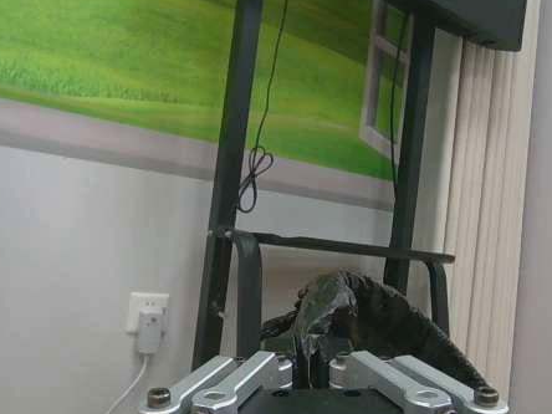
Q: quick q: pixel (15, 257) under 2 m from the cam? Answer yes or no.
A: yes
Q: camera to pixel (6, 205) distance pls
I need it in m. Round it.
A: 0.90
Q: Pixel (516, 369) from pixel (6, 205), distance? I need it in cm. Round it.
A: 143
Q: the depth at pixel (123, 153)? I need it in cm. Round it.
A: 100
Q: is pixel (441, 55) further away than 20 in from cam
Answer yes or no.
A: yes
